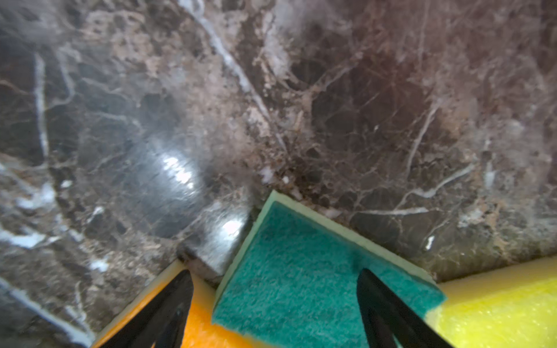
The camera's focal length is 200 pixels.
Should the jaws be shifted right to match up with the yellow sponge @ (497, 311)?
yes

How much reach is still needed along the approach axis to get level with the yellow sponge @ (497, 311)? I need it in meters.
0.007

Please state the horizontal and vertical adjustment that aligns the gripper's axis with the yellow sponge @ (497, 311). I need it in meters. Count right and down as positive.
[0.137, 0.038]

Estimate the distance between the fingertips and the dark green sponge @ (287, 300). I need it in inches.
0.9

